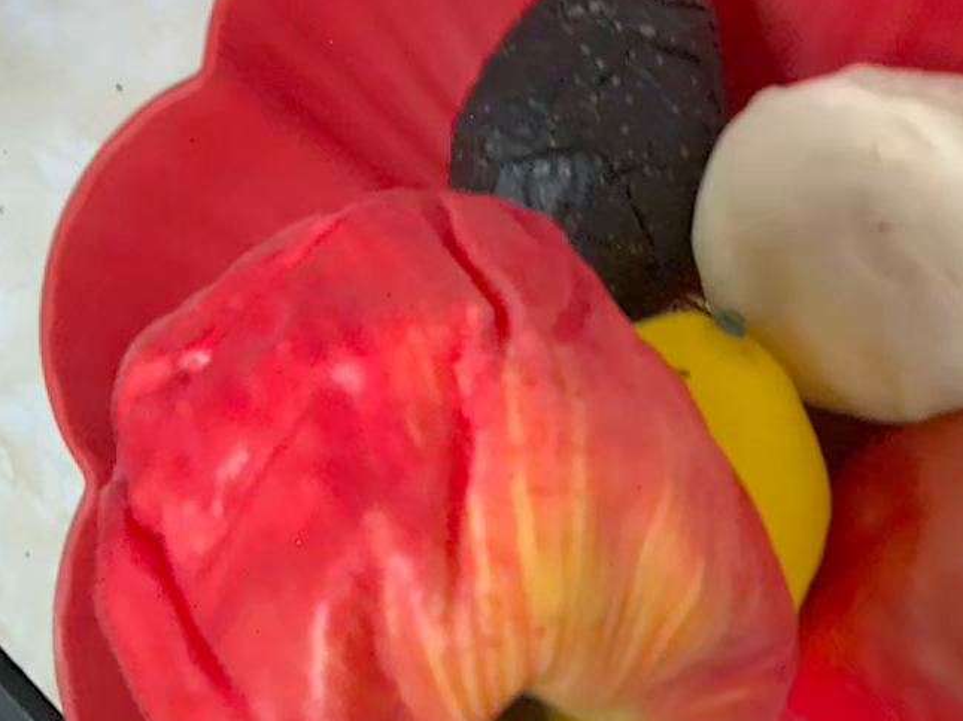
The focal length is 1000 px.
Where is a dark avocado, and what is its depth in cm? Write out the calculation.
Location: (589, 119)
Opposite edges: (508, 34), (702, 175)
Apparent size = sqrt((702 - 508)^2 + (175 - 34)^2) = 240 px
True size ≈ 4.8 cm
Depth = focal length * true size / apparent size = 1000 * 4.8 / 240 = 20.0 cm
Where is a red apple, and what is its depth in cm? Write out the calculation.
Location: (421, 516)
Opposite edges: (138, 698), (702, 423)
Apparent size = sqrt((702 - 138)^2 + (698 - 423)^2) = 627 px
True size ≈ 5.4 cm
Depth = focal length * true size / apparent size = 1000 * 5.4 / 627 = 8.6 cm
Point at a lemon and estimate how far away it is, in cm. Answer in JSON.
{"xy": [749, 404], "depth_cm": 17.1}
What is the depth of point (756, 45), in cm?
23.0
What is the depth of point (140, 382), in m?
0.094
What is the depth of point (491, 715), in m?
0.082
